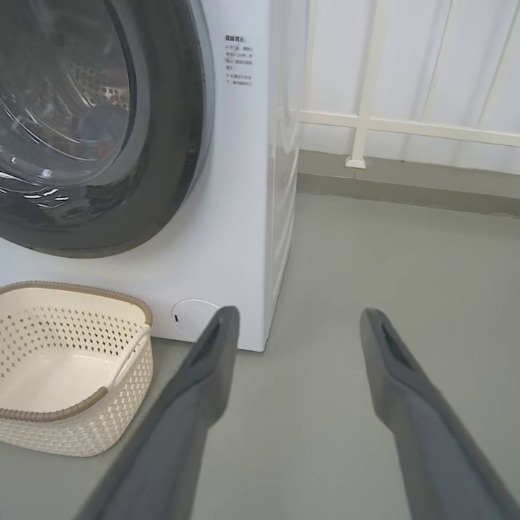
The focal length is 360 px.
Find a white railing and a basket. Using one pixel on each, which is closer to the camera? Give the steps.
White railing: pixel (415, 125), depth ≈ 111.0 cm
Basket: pixel (40, 374), depth ≈ 57.6 cm
Compare the depths: 57.6 < 111.0
Closer: basket
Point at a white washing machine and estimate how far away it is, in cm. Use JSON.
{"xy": [81, 125], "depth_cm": 43.1}
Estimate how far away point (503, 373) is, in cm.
62.4
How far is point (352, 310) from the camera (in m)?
0.73
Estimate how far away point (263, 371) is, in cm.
59.7
